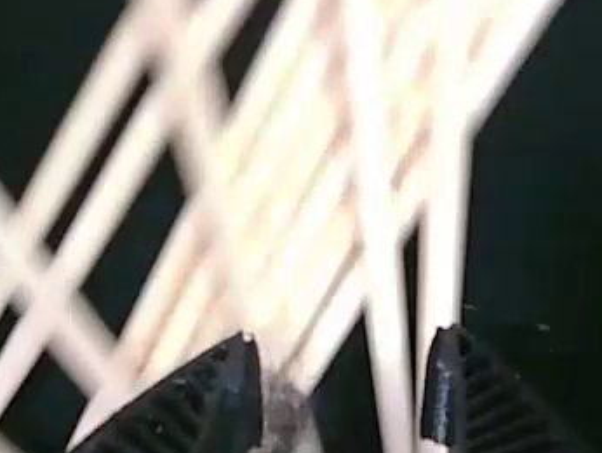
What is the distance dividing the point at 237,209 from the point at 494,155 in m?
0.042

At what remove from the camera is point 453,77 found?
12.2 centimetres

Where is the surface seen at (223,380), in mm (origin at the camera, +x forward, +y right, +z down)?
(116, -11, 23)

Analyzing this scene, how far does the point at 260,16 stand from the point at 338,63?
1.4 centimetres

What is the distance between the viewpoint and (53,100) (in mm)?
123

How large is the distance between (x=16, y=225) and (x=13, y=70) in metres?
0.024

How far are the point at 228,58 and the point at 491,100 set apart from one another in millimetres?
41

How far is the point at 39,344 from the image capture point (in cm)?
13.5

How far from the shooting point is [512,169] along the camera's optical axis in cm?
12.7

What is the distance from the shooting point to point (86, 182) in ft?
0.415

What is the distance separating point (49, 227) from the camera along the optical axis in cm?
12.9

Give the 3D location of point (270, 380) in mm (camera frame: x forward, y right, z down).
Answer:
(138, -5, 27)

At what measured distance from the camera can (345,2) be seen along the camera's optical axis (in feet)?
0.388

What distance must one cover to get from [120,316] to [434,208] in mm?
55

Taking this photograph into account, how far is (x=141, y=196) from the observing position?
127mm

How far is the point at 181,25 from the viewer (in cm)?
11.9

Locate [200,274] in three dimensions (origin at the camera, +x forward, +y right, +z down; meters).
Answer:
(0.131, -0.017, 0.008)

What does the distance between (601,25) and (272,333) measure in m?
0.071
